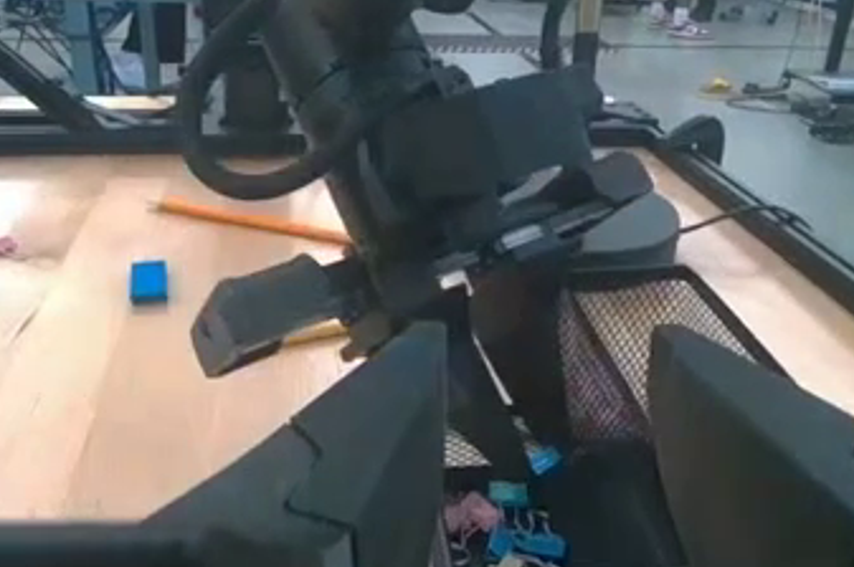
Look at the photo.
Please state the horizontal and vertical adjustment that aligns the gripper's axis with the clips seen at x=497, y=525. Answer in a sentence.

To center the clips seen at x=497, y=525 on the tool axis, the gripper moves 0.1 centimetres right and 15.9 centimetres down.

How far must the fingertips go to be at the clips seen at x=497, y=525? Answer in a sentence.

The straight-line distance between the gripper tips and the clips seen at x=497, y=525 is 22.9 centimetres.

